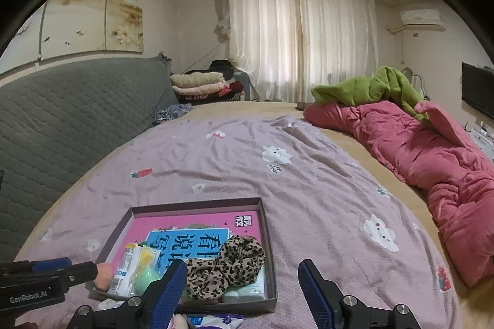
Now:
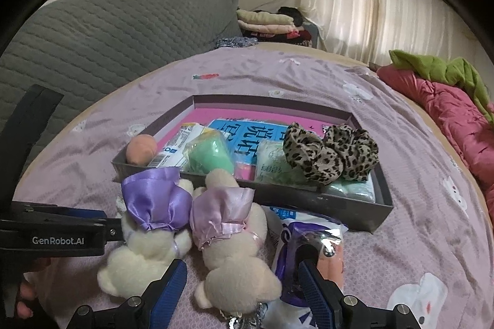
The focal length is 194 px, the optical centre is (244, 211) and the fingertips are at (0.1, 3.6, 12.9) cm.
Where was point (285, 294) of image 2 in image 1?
out of view
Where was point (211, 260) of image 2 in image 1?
out of view
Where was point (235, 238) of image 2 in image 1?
out of view
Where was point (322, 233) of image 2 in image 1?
out of view
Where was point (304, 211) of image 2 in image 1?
[211, 314]
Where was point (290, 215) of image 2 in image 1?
[198, 321]
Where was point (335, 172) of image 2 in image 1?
[220, 291]
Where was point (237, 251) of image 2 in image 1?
out of view
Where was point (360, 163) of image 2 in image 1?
[242, 275]
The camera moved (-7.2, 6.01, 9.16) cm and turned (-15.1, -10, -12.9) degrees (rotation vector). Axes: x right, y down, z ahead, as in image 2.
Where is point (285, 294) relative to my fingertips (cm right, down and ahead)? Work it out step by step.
In image 1: out of view, so can't triangulate
Depth ≈ 12.7 cm
Right of the camera ≈ 3.0 cm
Down from the camera ≈ 5.9 cm
Offset = (right, down, depth) - fingertips = (3.0, 5.9, 12.7) - (0.1, 3.6, 12.9) = (2.9, 2.3, -0.2) cm
Would the fingertips close on that exact spot? no
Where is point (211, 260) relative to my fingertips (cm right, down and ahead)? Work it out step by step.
In image 1: out of view, so can't triangulate
Depth ≈ 12.9 cm
Right of the camera = (x - centre x) × depth / focal length = (211 - 244) × 12.9 / 194 = -2.2 cm
Down from the camera = (y - centre y) × depth / focal length = (260 - 211) × 12.9 / 194 = 3.3 cm
Offset = (right, down, depth) - fingertips = (-2.2, 3.3, 12.9) - (0.1, 3.6, 12.9) = (-2.3, -0.3, 0.0) cm
Would the fingertips close on that exact spot? maybe
